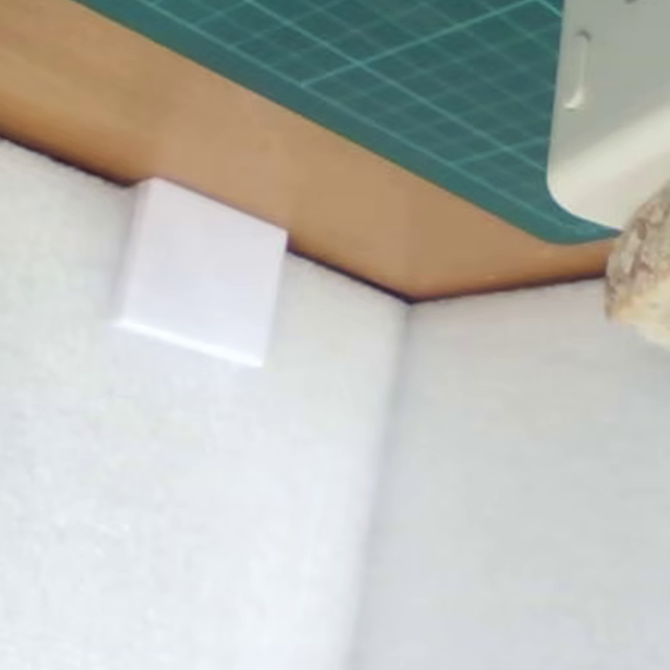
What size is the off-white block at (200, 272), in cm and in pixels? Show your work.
Physical size: about 7.0 cm
Opposite edges: (187, 348), (213, 201)
Size in pixels = sqrt((213 - 187)^2 + (348 - 201)^2) = 149 px
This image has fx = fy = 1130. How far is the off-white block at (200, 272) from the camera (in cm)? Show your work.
Distance = focal length * physical size / size in pixels = 1130 * 7.0 / 149 = 53.1 cm
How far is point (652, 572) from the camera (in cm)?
48.4
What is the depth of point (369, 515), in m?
0.601
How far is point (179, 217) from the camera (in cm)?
52.7
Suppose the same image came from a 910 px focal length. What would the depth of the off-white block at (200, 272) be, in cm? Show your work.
Distance = focal length * physical size / size in pixels = 910 * 7.0 / 149 = 42.8 cm
